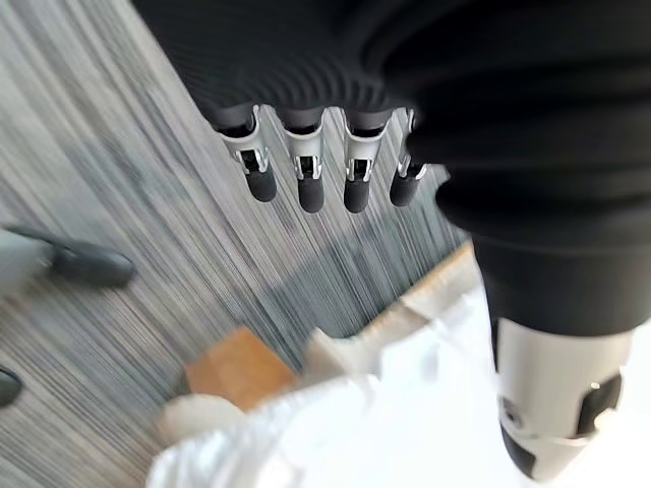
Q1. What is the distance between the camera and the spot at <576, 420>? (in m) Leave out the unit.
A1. 0.065

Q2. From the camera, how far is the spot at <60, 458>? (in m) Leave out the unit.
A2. 0.546

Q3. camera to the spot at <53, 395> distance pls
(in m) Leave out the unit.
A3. 0.527

